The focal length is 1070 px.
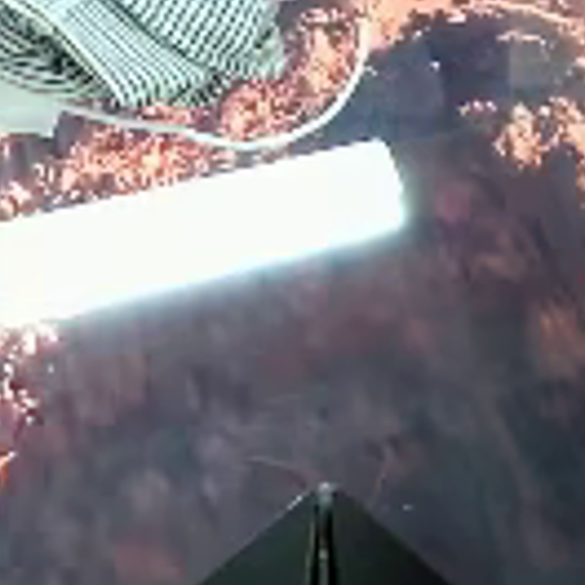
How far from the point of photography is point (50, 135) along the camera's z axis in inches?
19.62

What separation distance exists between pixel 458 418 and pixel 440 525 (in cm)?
5.1

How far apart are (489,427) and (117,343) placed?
0.178m

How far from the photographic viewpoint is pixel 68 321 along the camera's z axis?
471 mm

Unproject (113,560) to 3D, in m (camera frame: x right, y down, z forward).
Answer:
(-0.076, 0.114, 0.445)

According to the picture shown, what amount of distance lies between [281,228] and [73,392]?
0.126 metres

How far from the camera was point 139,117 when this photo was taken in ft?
1.677

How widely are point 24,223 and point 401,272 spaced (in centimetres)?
17.7

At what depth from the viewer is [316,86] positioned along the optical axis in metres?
0.539

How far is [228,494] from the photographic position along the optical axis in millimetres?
461

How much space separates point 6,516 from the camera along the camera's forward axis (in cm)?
44.2

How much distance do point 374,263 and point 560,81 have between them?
6.04 inches

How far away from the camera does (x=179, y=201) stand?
1.646 ft

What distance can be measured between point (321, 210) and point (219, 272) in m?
0.061

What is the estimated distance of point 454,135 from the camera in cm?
54.7

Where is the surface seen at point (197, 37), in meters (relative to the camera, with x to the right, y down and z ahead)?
(-0.045, -0.121, 0.519)

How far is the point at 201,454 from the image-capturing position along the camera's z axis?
465 mm

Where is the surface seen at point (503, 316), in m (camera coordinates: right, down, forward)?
(0.103, 0.012, 0.521)
